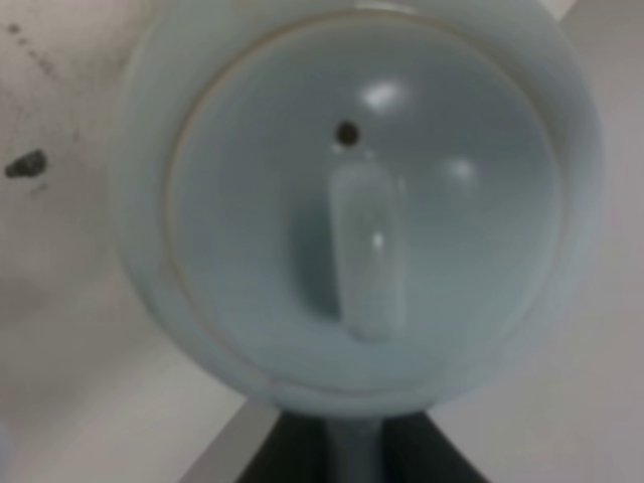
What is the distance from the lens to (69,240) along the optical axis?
19.7 centimetres

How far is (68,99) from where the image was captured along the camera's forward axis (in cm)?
17.1

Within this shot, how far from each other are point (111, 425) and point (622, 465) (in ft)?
1.08

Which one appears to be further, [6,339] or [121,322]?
[121,322]

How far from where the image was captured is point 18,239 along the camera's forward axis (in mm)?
183

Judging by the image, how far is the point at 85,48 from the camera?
6.56 inches

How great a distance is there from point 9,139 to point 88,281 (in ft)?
0.20

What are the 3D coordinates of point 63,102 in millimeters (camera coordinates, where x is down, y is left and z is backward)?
(-39, 72, -170)

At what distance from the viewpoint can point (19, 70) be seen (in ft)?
0.52

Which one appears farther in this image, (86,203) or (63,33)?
(86,203)

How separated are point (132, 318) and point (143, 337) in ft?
0.05

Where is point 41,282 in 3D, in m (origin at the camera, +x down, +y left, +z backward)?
(0.013, 0.090, -0.198)

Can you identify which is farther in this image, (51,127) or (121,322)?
(121,322)

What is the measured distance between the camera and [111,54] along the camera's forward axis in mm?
173

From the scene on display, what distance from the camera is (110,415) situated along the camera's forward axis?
26.1cm

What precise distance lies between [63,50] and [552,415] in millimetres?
363

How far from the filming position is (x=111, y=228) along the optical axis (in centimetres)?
20.6
